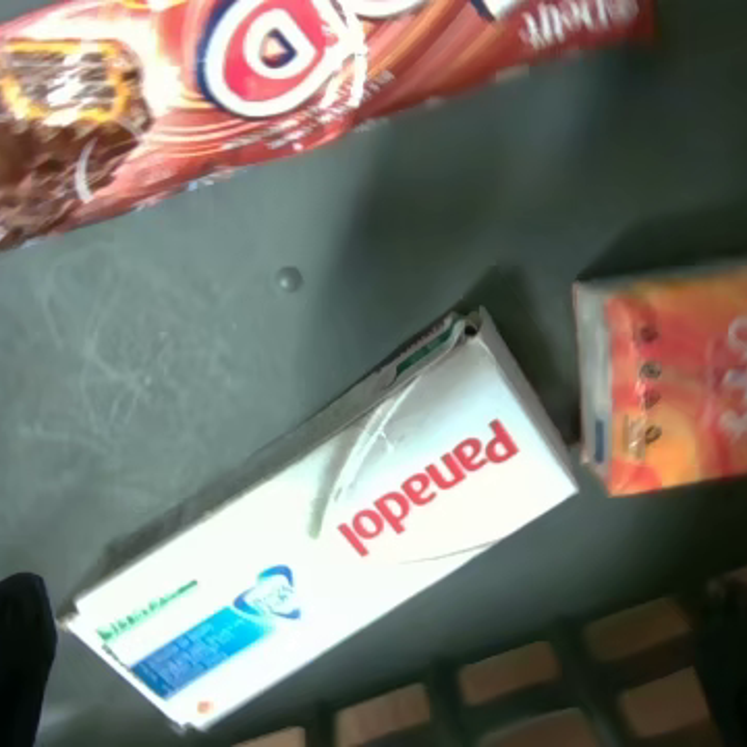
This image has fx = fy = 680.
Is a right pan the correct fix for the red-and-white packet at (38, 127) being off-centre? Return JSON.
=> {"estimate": "no"}
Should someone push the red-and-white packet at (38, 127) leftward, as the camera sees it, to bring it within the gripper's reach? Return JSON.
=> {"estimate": "no"}
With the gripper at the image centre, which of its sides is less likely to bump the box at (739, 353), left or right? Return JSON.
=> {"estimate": "left"}
